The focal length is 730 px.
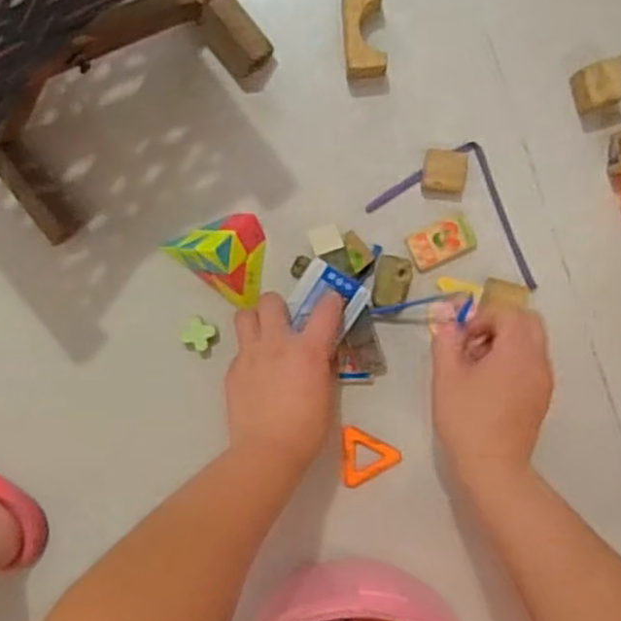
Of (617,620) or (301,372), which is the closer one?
(617,620)

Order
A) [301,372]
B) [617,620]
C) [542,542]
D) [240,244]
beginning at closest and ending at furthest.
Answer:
[617,620], [542,542], [301,372], [240,244]

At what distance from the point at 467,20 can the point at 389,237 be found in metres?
0.18

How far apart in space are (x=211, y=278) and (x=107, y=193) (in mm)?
116

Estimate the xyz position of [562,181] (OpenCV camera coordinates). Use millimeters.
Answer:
(196, -101, 604)

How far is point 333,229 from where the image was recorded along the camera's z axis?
1.917 ft

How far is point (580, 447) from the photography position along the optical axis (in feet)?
2.00

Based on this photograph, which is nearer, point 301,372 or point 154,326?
point 301,372

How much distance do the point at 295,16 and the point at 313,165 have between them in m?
0.12

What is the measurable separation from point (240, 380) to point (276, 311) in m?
0.06

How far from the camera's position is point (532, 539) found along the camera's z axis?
42.9 cm

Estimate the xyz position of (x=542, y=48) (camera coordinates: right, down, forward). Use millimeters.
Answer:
(179, -204, 603)

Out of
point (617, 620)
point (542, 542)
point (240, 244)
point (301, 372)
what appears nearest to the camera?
point (617, 620)

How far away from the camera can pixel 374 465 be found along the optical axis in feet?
2.02

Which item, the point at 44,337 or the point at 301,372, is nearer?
the point at 301,372

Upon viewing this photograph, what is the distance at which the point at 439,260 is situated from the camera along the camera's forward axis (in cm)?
60.7

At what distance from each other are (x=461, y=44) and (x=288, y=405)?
32.3 centimetres

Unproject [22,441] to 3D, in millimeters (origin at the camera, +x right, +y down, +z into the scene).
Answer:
(-258, 117, 625)

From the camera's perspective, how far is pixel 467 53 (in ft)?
1.98

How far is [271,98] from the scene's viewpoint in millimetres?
606

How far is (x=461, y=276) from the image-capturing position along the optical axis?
610 millimetres

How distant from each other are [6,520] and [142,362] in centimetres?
17.9

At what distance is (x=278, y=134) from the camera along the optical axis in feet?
2.00
